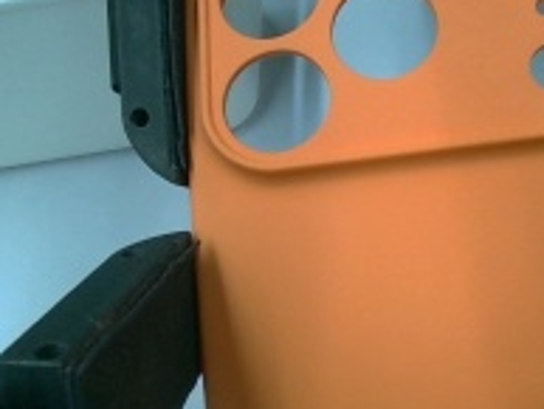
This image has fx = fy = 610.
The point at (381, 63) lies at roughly 28.1 cm from the camera.
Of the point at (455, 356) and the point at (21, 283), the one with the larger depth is the point at (21, 283).
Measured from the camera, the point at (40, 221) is 29.7 cm away.
